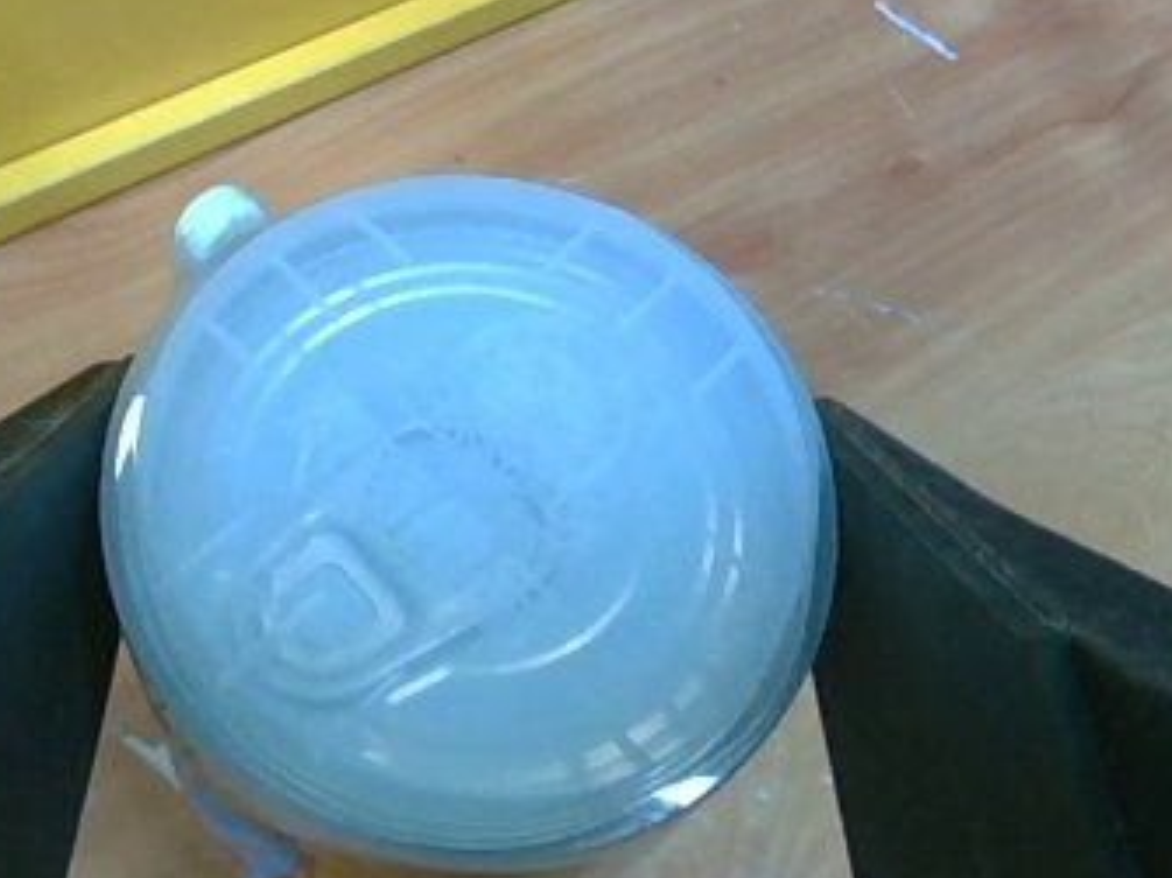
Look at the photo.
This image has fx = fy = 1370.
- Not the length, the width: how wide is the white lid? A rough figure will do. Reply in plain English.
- Edge to edge, the white lid spans 62 mm.
